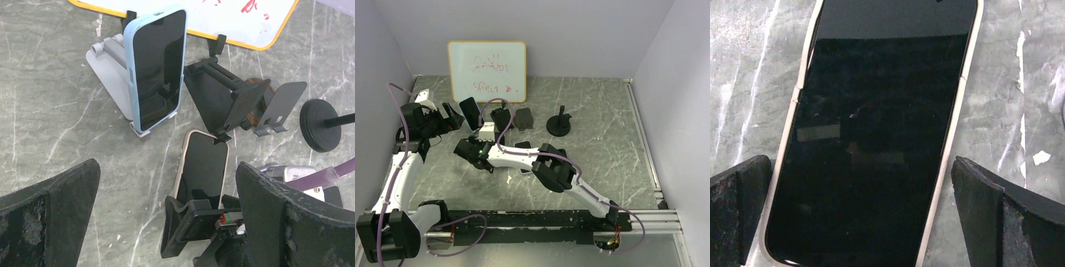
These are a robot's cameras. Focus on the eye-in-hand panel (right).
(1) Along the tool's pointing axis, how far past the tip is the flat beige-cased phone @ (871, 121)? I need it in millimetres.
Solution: 17 millimetres.
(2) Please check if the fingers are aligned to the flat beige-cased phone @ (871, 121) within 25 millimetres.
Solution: Yes.
